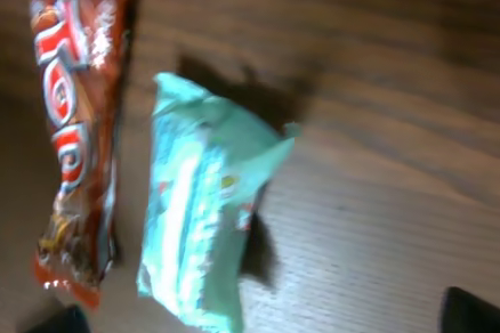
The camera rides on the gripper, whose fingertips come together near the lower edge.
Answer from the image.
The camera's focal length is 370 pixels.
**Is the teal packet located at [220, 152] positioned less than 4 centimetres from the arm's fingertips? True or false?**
false

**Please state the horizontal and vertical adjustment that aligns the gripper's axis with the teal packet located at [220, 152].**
1.4 centimetres to the left, 2.5 centimetres up

